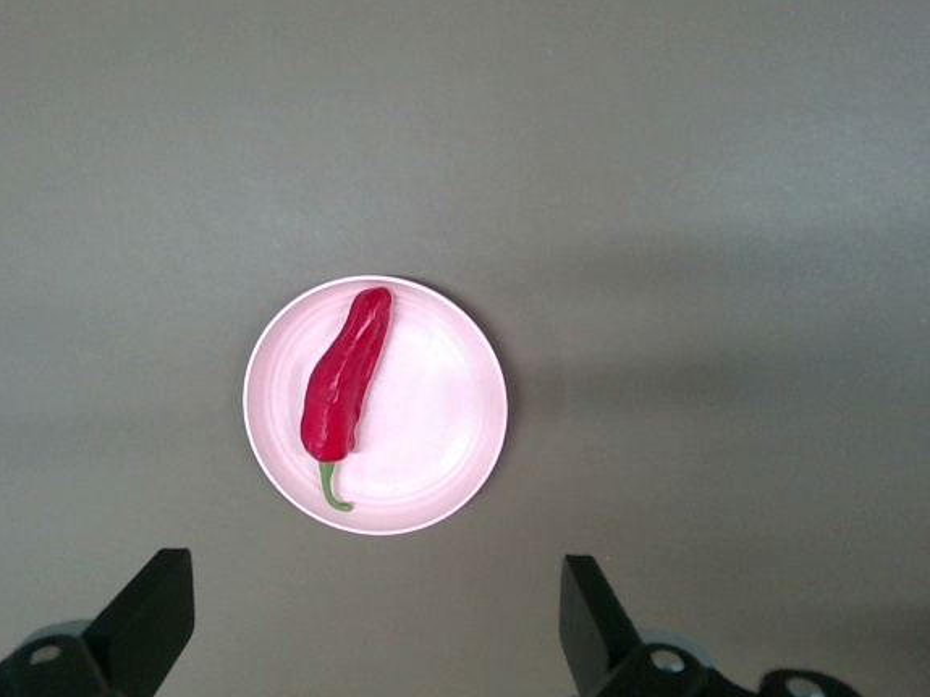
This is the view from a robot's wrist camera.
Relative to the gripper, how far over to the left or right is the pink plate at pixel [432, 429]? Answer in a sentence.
Measured sideways from the fingers, the position of the pink plate at pixel [432, 429] is 2 centimetres to the right.
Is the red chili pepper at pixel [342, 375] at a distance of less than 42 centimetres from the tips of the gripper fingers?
yep
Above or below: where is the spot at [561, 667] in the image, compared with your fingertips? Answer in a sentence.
In the image, the spot at [561, 667] is below the fingertips.
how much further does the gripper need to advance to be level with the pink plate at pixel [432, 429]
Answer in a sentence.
Looking down the gripper's axis, the fingertips are behind the pink plate at pixel [432, 429] by 32 centimetres.
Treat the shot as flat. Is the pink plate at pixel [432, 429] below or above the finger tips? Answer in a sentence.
The pink plate at pixel [432, 429] appears above the finger tips in the shot.
